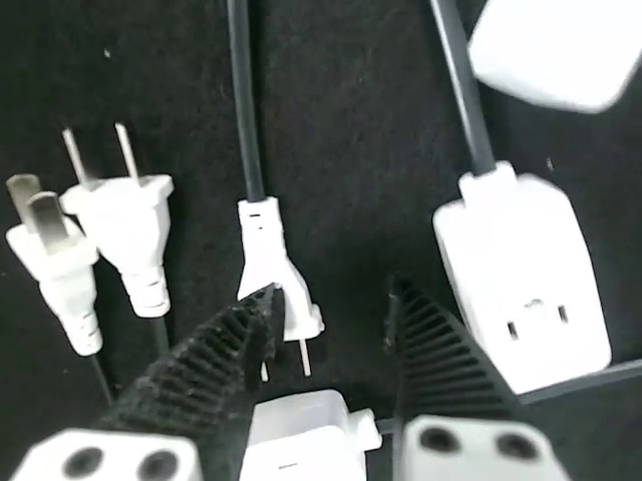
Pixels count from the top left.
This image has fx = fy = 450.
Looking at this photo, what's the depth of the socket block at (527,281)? About 10.2 centimeters
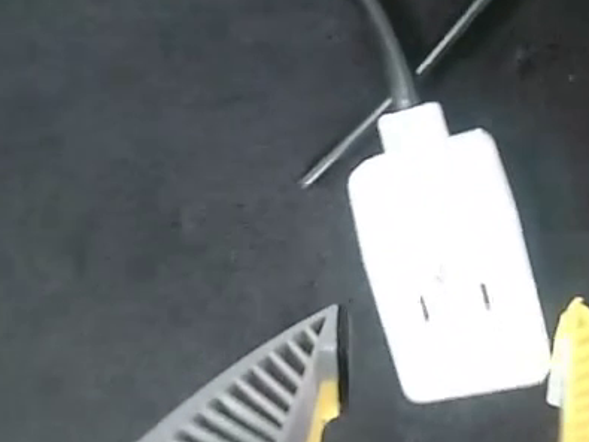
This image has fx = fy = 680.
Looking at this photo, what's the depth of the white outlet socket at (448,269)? About 11.8 centimeters
